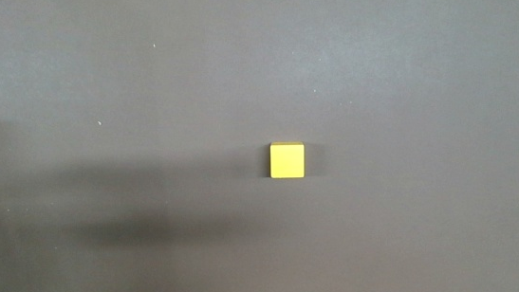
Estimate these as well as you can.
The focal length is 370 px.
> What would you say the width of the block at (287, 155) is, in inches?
2.0 inches
